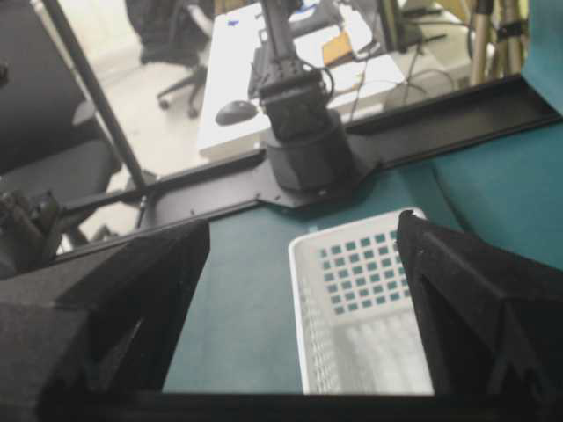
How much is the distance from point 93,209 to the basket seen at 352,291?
Approx. 604 millimeters.

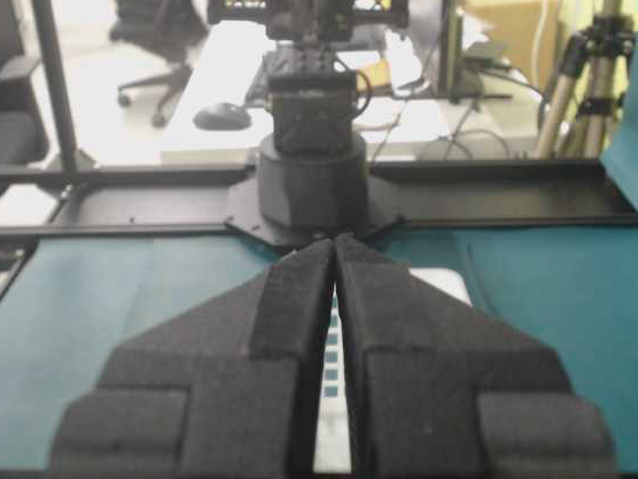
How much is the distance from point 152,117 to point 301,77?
Approx. 2350 millimeters.

